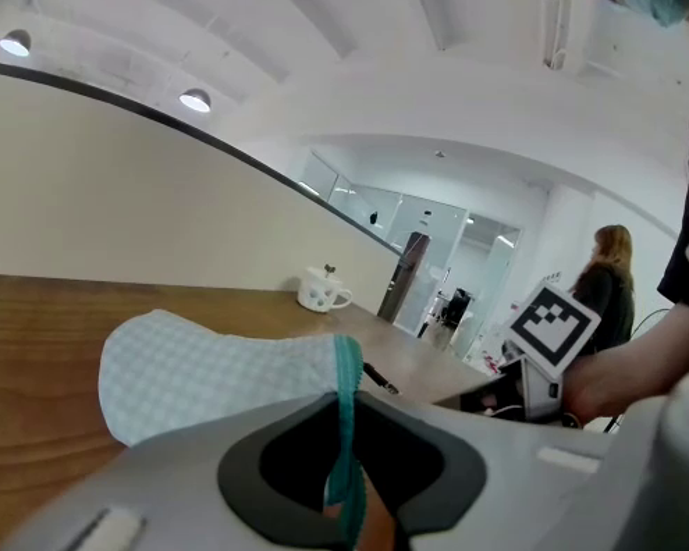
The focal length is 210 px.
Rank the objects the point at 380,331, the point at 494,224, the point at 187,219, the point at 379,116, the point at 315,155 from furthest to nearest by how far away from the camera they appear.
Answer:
the point at 315,155
the point at 494,224
the point at 379,116
the point at 380,331
the point at 187,219

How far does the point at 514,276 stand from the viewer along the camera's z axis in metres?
2.619

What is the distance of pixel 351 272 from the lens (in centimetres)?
81.1

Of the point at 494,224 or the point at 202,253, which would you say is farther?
the point at 494,224

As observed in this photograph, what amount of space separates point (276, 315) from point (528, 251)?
367.2 cm

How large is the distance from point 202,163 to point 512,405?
1.674 ft

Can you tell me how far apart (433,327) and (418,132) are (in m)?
3.248

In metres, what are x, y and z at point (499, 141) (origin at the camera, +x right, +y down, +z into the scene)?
(1.290, -1.161, 1.379)

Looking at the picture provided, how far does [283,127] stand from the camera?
295.7 cm

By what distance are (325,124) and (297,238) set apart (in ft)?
9.037

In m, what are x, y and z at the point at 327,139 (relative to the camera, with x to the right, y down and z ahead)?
(-0.232, -1.882, 2.648)

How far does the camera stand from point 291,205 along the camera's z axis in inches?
18.80

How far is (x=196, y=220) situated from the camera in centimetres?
32.0

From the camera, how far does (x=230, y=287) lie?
0.420 meters

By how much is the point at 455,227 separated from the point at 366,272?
3.156 metres

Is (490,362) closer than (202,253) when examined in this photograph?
No

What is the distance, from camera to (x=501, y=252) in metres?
3.100

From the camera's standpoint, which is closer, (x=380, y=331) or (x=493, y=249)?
(x=380, y=331)

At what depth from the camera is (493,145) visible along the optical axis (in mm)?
1405

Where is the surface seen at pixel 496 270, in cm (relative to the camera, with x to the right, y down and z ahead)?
(256.4, -11.6, 309.5)

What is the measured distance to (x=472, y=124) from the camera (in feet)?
4.942

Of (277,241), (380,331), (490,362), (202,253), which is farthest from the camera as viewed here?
(490,362)

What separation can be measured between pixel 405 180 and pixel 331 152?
1507 millimetres
